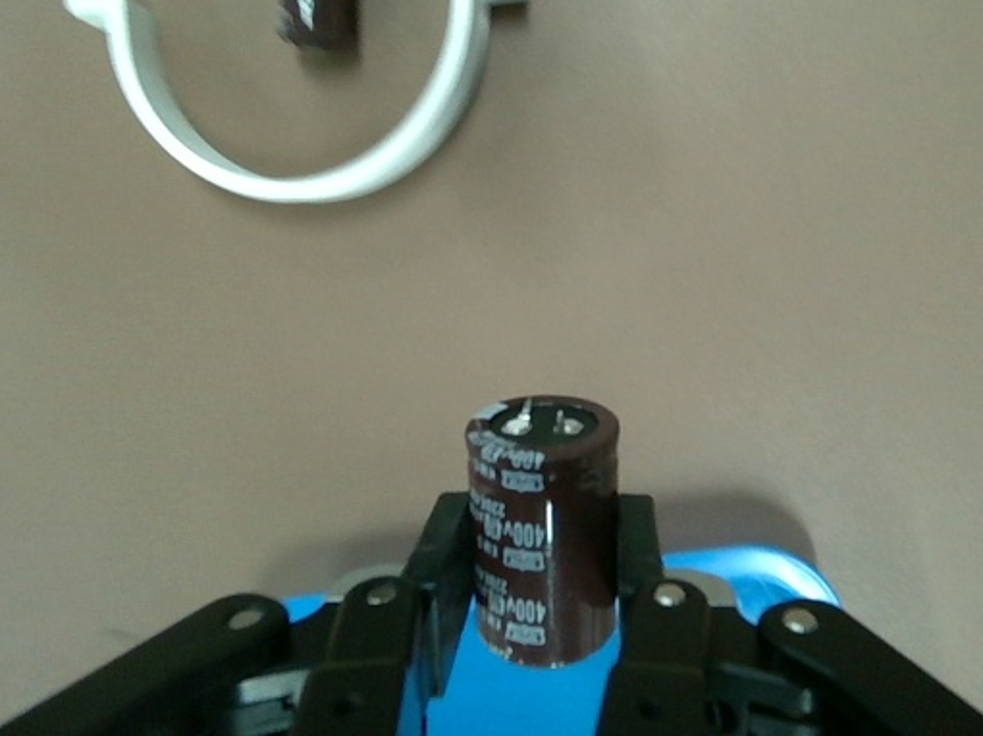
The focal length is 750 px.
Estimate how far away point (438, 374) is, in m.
0.34
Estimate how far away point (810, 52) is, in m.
0.31
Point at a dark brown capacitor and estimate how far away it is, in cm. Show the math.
Location: (544, 505)
Endpoints: (541, 395), (541, 665)
Size in the image = 665 - 395 = 270 px
Real size: about 5.1 cm
Distance = focal length * real size / size in the image = 750 * 5.1 / 270 = 14.2 cm
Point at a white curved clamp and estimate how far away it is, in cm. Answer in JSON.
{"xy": [288, 189], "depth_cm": 31.6}
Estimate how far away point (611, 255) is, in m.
0.33
